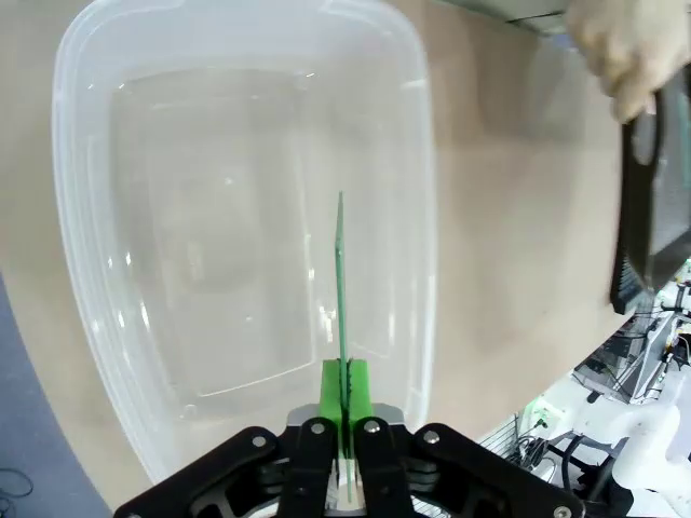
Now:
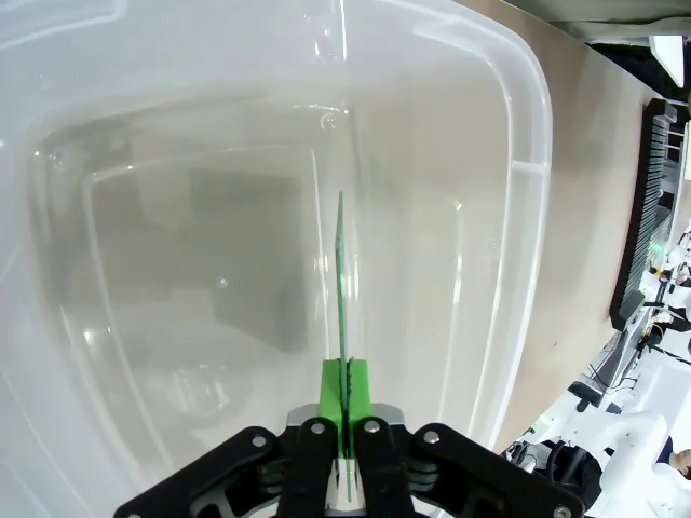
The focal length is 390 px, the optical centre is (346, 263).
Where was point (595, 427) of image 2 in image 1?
[606, 418]
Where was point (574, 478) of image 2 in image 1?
[603, 497]
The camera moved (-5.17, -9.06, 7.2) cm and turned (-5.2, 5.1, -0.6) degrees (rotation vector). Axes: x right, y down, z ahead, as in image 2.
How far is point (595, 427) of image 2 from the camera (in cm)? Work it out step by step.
Same point in image 1: (606, 418)
Lens distortion: too large to triangulate
Depth ≈ 75.6 cm
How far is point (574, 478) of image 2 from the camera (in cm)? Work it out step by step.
Same point in image 1: (603, 497)
Lens distortion: too large to triangulate
Depth ≈ 225.2 cm
